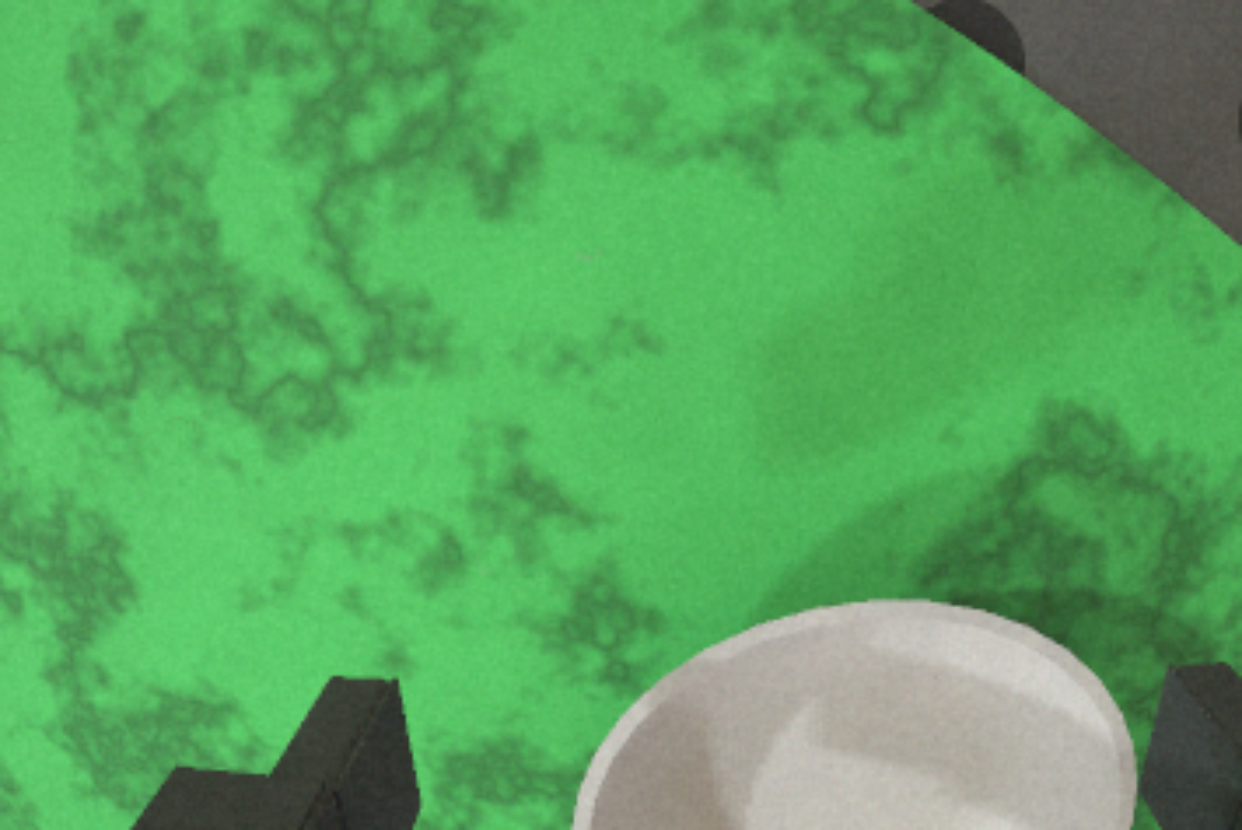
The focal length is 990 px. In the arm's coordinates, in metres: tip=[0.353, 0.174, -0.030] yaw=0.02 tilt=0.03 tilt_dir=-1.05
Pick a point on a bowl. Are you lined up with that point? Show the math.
Bowl: pixel (858, 789)
Where the gripper would land: (776, 637)
Error right in the picture ≈ 0.018 m
Error up in the picture ≈ -0.044 m
Picture right, in the arm's axes = (cos(yaw), sin(yaw)) = (cos(0.02), sin(0.02)) = (1.000, 0.020)
Picture up, in the arm's axes = (-sin(yaw), cos(yaw)) = (-0.020, 1.000)
Move = error right × picture right + error up × picture up = 0.018 × (1.000, 0.020) + (-0.044) × (-0.020, 1.000) = (0.019, -0.044) m
New position = tip + move = (0.353, 0.174) + (0.019, -0.044) = (0.372, 0.130) m
Distance to move = √(0.019² + (-0.044)²) = 0.048 m
Lined up (within 0.02 m)? 0.048 ≥ 0.02, so no
